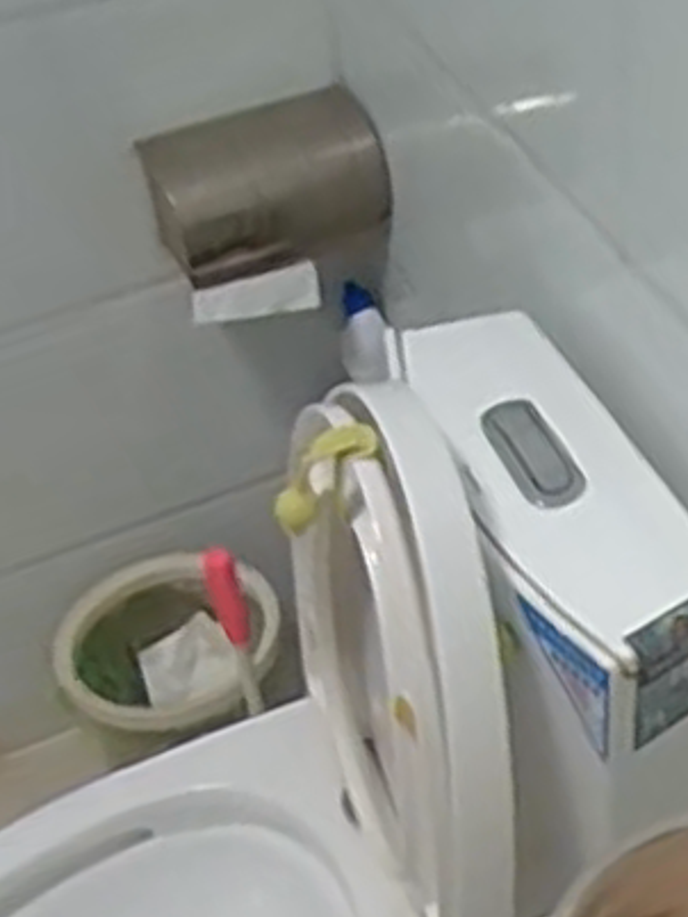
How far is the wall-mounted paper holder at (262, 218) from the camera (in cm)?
137.7
